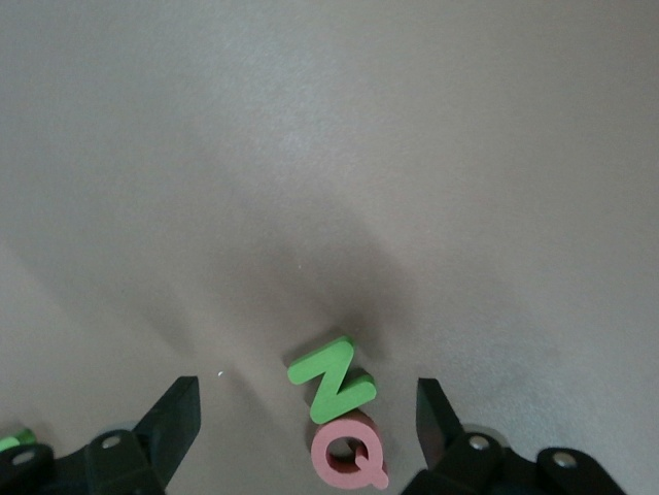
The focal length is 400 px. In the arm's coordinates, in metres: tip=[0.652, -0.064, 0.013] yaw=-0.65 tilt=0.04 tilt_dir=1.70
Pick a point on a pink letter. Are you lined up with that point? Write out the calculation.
Pink letter: at (367, 471)
Spot straight below the gripper: (311, 385)
Gap right in the picture ≈ 0.025 m
Gap up in the picture ≈ -0.038 m
Picture right, in the arm's axes = (cos(yaw), sin(yaw)) = (cos(-0.65), sin(-0.65)) = (0.796, -0.605)
Picture up, in the arm's axes = (-sin(yaw), cos(yaw)) = (0.605, 0.796)
Move = gap right * picture right + gap up * picture up = 0.025 * (0.796, -0.605) + (-0.038) * (0.605, 0.796) = (-0.003, -0.045) m
New position = tip + move = (0.652, -0.064) + (-0.003, -0.045) = (0.649, -0.109) m
Length of the move = sqrt((-0.003)^2 + (-0.045)^2) = 0.045 m
Lined up (within 0.02 m)? 0.045 >= 0.02, so no
